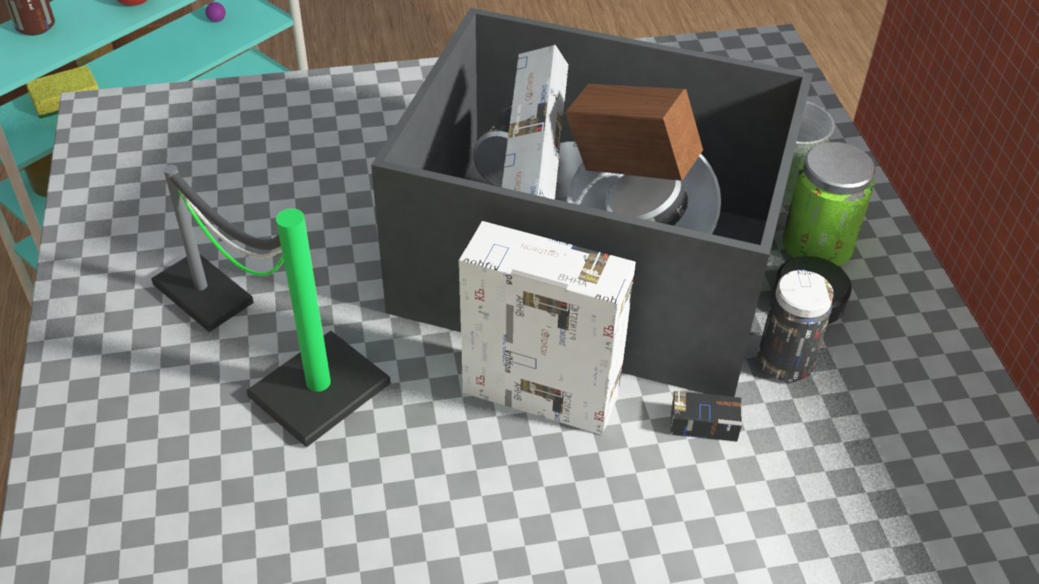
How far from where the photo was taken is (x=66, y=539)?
110.6cm

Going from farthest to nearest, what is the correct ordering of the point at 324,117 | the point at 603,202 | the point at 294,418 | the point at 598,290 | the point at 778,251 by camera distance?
1. the point at 324,117
2. the point at 778,251
3. the point at 603,202
4. the point at 294,418
5. the point at 598,290

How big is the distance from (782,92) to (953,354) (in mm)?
350

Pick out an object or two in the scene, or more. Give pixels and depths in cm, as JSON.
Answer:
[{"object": "can", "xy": [648, 199], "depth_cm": 122.8}]

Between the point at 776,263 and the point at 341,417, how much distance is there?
0.549 metres

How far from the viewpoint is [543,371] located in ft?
3.816

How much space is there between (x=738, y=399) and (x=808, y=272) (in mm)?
151

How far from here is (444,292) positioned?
1.258 meters

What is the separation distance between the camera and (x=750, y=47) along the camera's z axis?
1.690 metres

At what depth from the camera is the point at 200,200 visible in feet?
3.884

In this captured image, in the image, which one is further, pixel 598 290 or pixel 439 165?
pixel 439 165

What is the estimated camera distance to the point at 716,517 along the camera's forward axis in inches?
44.69

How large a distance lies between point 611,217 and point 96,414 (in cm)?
57.6

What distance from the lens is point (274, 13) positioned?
220.8 cm

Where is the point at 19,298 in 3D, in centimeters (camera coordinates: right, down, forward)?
(-106.9, 1.3, 247.3)

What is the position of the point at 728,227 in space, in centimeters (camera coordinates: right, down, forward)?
(25.7, -7.9, 141.9)

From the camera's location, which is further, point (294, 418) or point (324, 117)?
point (324, 117)

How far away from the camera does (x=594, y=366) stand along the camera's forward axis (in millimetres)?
1129
